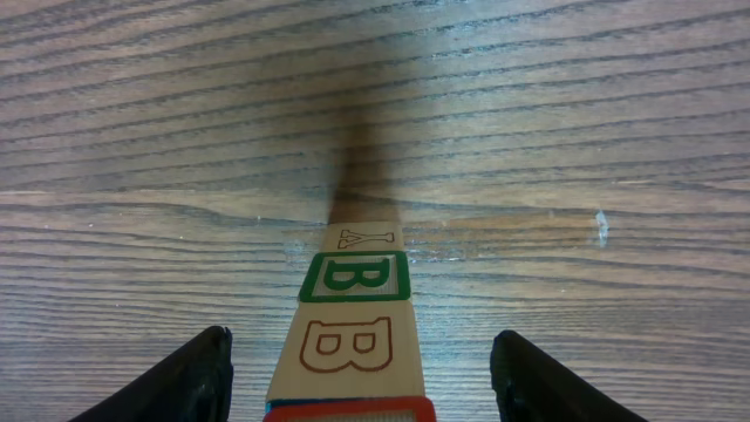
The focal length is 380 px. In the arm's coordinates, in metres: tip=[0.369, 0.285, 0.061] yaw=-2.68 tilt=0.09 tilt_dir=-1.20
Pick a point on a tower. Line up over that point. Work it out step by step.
Tower: at (353, 328)
Where the gripper would land: (370, 242)
Offset right in the image ≈ -0.004 m
Offset up in the image ≈ 0.011 m (measured in the arm's xy plane; from this camera angle, the point appears below the landing spot)
Image right, in the arm's axes = (cos(yaw), sin(yaw)) = (cos(-2.68), sin(-2.68)) = (-0.895, -0.445)
Image up, in the arm's axes = (-sin(yaw), cos(yaw)) = (0.445, -0.895)
Move = offset right × image right + offset up × image up = -0.004 × (-0.895, -0.445) + 0.011 × (0.445, -0.895) = (0.008, -0.008) m
Target = tip + move = (0.369, 0.285) + (0.008, -0.008) = (0.377, 0.277) m
Length of the move = √(0.008² + (-0.008)²) = 0.011 m
Lined up to begin with (within 0.02 m)? 0.011 < 0.02, so yes
